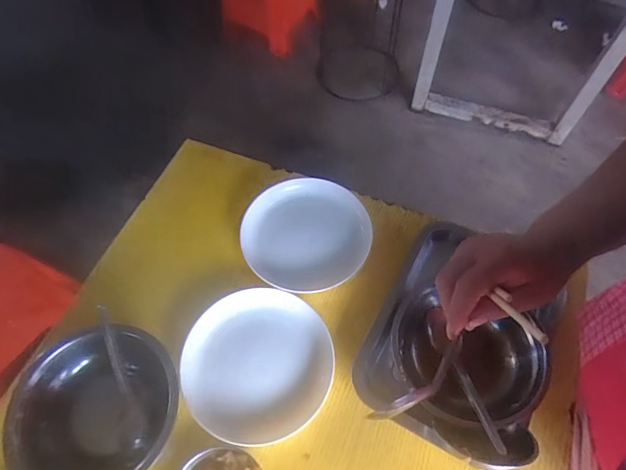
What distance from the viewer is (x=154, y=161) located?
1.752m

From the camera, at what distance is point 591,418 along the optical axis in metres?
0.294

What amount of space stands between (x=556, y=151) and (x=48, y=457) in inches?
69.10

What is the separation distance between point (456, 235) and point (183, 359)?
37.3 centimetres

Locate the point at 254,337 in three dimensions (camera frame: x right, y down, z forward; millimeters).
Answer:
(-70, 123, 508)

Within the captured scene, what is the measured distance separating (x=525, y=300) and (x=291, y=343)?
26.8cm

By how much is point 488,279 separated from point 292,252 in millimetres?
286

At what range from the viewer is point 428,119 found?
174.3cm

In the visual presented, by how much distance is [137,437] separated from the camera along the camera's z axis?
1.483 ft

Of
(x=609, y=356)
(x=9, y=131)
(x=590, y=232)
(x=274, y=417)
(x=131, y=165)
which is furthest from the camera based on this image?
(x=131, y=165)

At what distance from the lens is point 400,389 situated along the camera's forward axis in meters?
0.473

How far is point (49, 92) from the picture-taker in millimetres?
1565

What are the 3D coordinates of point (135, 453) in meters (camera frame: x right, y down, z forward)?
(-0.183, 0.225, 0.436)

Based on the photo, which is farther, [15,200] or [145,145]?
[145,145]

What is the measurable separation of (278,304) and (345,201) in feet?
0.570

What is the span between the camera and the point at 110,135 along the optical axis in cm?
173.3

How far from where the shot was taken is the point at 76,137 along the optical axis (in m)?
1.682

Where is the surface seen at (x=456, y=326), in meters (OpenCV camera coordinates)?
(0.113, 0.072, 0.334)

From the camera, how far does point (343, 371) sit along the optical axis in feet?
1.611

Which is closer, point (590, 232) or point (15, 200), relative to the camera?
point (590, 232)

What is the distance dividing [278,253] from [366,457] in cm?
26.1

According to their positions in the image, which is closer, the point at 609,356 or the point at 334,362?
the point at 609,356

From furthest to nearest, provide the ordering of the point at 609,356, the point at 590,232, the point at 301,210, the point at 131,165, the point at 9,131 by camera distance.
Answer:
the point at 131,165
the point at 9,131
the point at 301,210
the point at 590,232
the point at 609,356
